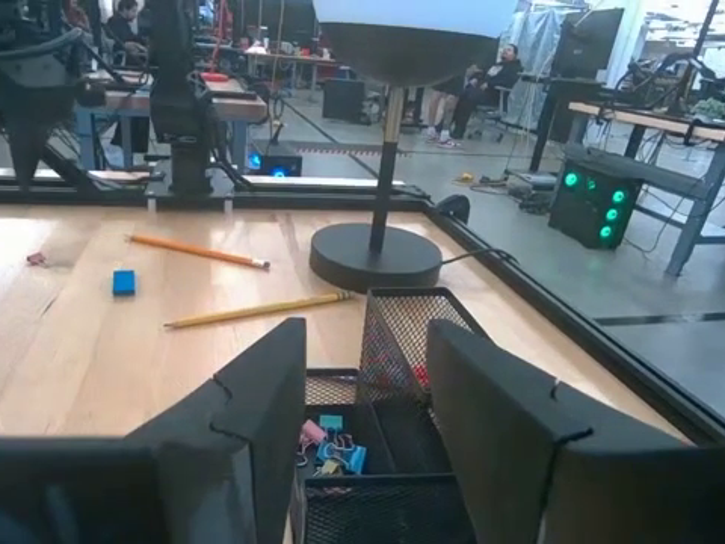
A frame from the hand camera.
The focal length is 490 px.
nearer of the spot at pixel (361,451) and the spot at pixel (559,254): The spot at pixel (361,451).
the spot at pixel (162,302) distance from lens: 1.5 ft.
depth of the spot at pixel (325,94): 14.2 ft.
